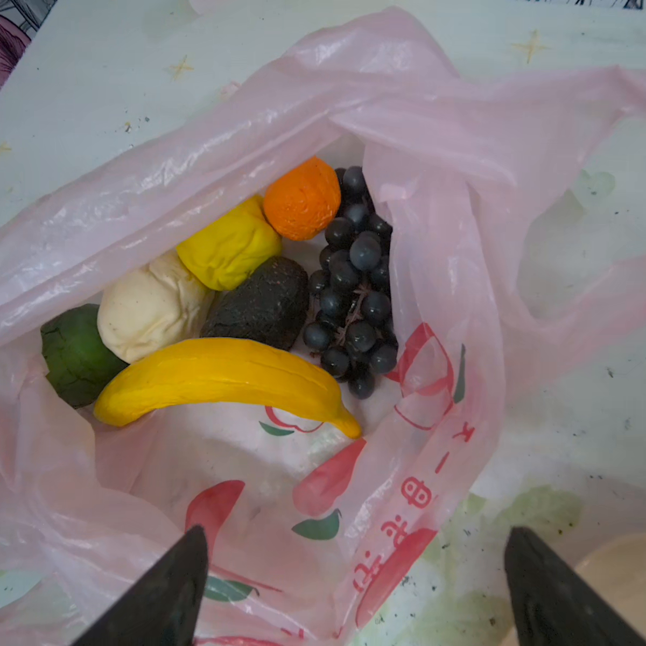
1. If a person has spotted the yellow citrus near [228, 245], is looking leftward in the picture the right advice for finding the green fruit near [75, 355]?
yes
2. Sweeping the avocado near [260, 307] closer to the cream pear near [151, 314]: fingers go on which side of the avocado near [260, 307], left or right, in the camera view?
right
3. Suppose the robot spins its wrist half a turn around the camera's viewing axis. Would the green fruit near [75, 355] then appear left or right of the yellow banana near [219, 376]?
right
4. One statement says the cream pear near [151, 314] is right of the image centre; another says it is left. Which should be accepted, the second or the first?
the second
5. Would a small rightward shift of the gripper, as seen by the wrist camera, take it toward or away from the avocado near [260, 307]?
away from
6. If someone said the camera shows the yellow citrus near [228, 245] on the gripper's right, would you agree or disagree?
disagree
